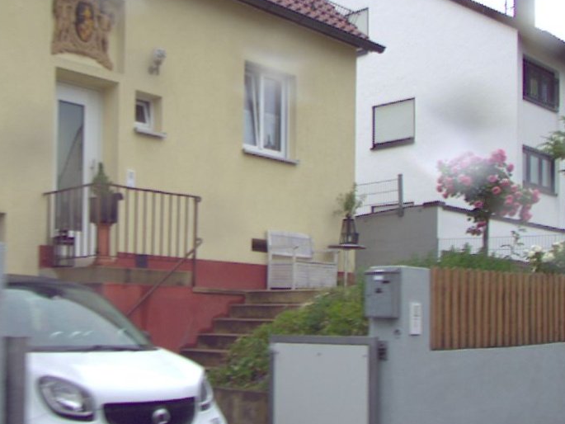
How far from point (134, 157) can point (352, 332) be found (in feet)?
16.2

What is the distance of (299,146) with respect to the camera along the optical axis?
13.3 m

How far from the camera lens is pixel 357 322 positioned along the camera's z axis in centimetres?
779

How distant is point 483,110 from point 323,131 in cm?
1012

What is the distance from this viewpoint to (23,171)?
30.4ft

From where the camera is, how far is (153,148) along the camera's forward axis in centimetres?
1086

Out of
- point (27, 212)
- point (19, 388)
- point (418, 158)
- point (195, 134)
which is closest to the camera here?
point (19, 388)

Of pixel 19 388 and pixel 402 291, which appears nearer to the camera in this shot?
pixel 19 388

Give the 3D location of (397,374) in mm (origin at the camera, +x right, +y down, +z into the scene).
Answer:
(864, 1197, 6458)

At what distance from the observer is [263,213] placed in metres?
12.5

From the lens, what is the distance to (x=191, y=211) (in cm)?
1138

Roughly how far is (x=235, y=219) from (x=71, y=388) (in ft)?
24.1

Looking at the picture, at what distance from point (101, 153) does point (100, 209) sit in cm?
192

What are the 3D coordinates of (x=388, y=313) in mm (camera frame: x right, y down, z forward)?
(794, 757, 6543)

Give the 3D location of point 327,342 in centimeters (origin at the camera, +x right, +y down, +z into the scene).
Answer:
(35, 102, 676)

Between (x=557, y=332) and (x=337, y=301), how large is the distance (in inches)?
85.6

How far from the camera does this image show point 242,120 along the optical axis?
40.1ft

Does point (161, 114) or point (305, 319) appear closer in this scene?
point (305, 319)

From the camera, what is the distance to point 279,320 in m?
8.33

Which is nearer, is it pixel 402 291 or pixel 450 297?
pixel 402 291

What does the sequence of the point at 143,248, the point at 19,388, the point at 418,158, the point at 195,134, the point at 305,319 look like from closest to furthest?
the point at 19,388
the point at 305,319
the point at 143,248
the point at 195,134
the point at 418,158

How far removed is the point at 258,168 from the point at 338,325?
5087 millimetres

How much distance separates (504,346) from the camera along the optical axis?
769 cm
